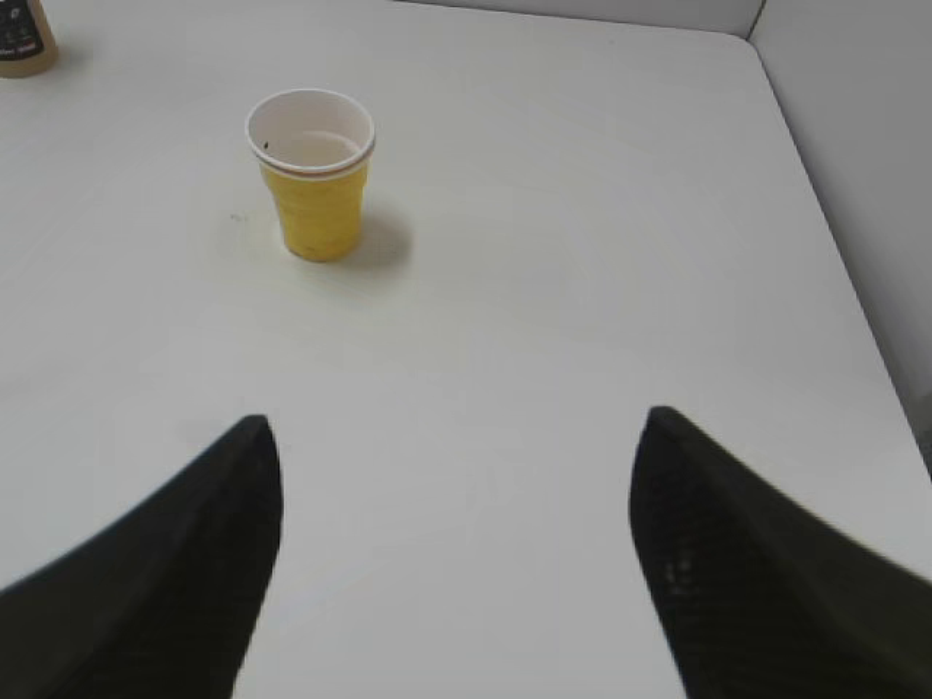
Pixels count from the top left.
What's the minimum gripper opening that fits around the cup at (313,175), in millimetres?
60
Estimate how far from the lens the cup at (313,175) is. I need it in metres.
0.376
